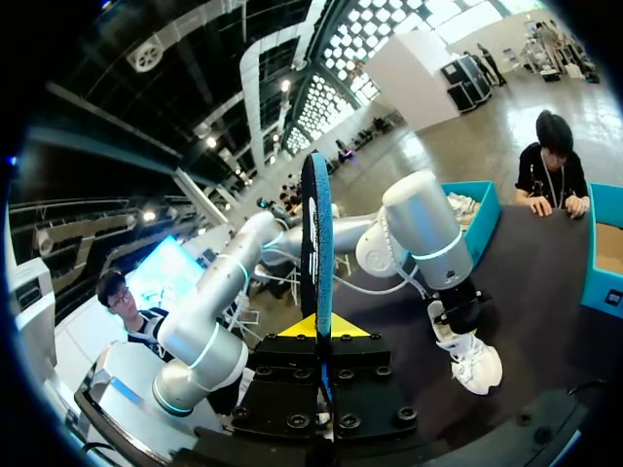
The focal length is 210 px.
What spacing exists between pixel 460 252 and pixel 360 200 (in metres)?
4.142

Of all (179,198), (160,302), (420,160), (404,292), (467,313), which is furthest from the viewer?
(179,198)

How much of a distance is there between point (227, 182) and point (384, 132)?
6.250 metres

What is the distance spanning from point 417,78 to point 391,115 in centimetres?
204.9

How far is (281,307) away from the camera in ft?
10.297

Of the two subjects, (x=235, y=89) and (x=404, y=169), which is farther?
(x=235, y=89)

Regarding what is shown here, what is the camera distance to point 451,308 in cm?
32.7

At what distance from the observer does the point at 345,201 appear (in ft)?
16.391

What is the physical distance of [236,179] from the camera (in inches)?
282.12

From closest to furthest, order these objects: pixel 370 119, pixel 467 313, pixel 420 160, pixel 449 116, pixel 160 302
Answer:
pixel 467 313 < pixel 160 302 < pixel 420 160 < pixel 449 116 < pixel 370 119

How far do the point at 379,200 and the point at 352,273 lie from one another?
9.500 ft

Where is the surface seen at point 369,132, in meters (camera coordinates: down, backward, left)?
(-3.929, -6.724, -1.624)

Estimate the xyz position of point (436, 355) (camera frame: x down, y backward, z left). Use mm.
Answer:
(317, -432, -303)

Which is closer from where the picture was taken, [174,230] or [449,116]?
[449,116]

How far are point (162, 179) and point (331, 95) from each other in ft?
21.296

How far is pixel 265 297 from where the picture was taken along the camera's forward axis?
13.203 ft

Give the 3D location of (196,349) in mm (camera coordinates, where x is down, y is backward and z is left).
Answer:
(200, -277, 234)

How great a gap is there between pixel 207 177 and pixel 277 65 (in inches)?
182.13

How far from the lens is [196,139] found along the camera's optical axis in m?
4.801

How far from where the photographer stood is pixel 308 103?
22.344 ft

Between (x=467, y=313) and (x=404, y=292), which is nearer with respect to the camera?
(x=467, y=313)

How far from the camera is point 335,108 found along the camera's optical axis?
21.664ft

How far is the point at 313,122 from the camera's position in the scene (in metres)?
7.200
